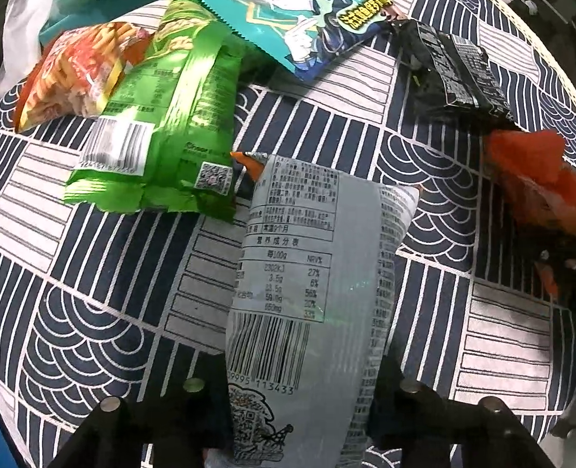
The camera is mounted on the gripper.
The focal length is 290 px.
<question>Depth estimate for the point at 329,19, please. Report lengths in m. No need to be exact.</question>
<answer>0.13</answer>
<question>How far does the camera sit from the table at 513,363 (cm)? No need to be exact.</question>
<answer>12</answer>
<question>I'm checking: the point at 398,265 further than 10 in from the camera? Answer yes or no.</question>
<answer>No.</answer>
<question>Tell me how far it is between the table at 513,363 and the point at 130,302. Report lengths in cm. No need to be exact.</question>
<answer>21</answer>
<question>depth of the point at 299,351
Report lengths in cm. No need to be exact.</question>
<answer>8</answer>
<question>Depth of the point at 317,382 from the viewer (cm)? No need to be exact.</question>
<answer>7</answer>
